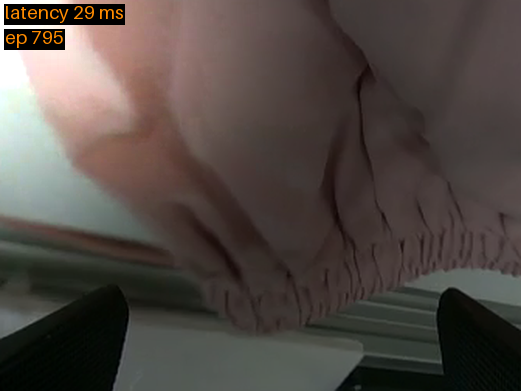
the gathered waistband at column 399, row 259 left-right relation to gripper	Right
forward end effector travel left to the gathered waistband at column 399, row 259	4.0 cm
